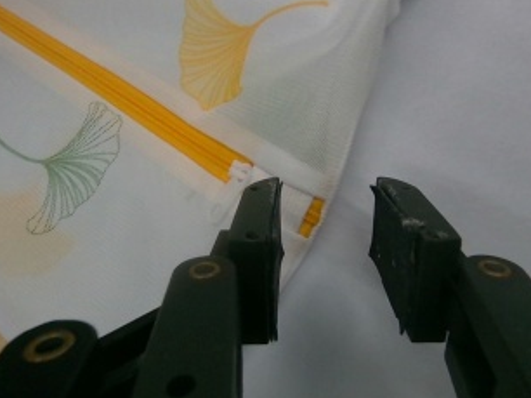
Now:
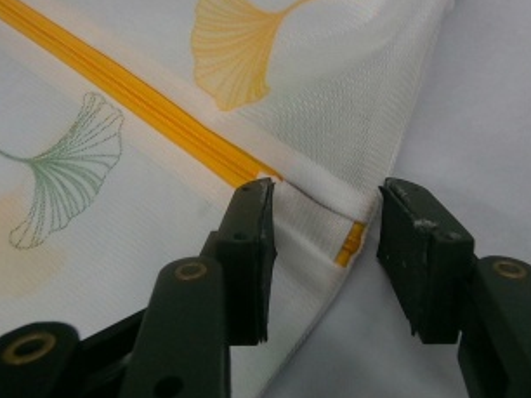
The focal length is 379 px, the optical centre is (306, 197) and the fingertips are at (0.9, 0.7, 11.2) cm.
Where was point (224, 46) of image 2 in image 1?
[206, 56]
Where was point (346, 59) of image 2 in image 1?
[310, 62]
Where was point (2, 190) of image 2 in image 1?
[25, 187]
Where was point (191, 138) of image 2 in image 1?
[178, 135]
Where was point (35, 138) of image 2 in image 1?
[48, 142]
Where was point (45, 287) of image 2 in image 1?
[60, 267]
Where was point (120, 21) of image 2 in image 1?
[120, 40]
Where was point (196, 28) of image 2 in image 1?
[184, 43]
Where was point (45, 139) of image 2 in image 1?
[57, 143]
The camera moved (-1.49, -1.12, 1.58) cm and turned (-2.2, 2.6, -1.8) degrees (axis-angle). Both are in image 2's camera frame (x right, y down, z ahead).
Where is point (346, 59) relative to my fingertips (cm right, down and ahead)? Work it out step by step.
In image 1: (310, 62)
Lens distortion: small
With the camera's turn undone = (310, 62) rotated by (2.2, -2.6, 1.8) degrees = (297, 45)
Parallax in x = 297 − 346 = -49 px
Pixels from centre = 297 − 306 = -9 px
Depth = (focal length × move right − pixels from centre × move ahead) / parallax = (379 × (-1.49) − (-9) × 1.58) / (-49) = (-564.71 − (-14.22)) / (-49) = -550.49 / (-49) = 11.2 cm
Right of the camera = (x − centre x) × depth / focal length = (346 − 306) × 11.2 / 379 = 1.2 cm
Down from the camera = (y − centre y) × depth / focal length = (59 − 197) × 11.2 / 379 = -4.1 cm
Offset = (right, down, depth) − fingertips = (1.2, -4.1, 11.2) − (0.9, 0.7, 11.2) = (0.3, -4.8, 0.0) cm
Is that point where the fingertips would close? no
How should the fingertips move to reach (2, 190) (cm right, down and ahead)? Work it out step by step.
In image 1: (25, 187)
Lens distortion: small
With the camera's turn undone = (25, 187) rotated by (2.2, -2.6, 1.8) degrees = (-3, 162)
Parallax in y = 162 − 190 = -28 px
Pixels from centre = 162 − 197 = -35 px
Depth = (focal length × move down − pixels from centre × move ahead) / parallax = (379 × (-1.12) − (-35) × 1.58) / (-28) = (-424.48 − (-55.3)) / (-28) = -369.18 / (-28) = 13.2 cm
Right of the camera = (x − centre x) × depth / focal length = (2 − 306) × 13.2 / 379 = -10.6 cm
Down from the camera = (y − centre y) × depth / focal length = (190 − 197) × 13.2 / 379 = -0.2 cm
Offset = (right, down, depth) − fingertips = (-10.6, -0.2, 13.2) − (0.9, 0.7, 11.2) = (-11.5, -0.9, 2.0) cm
Is that point where the fingertips would close? no
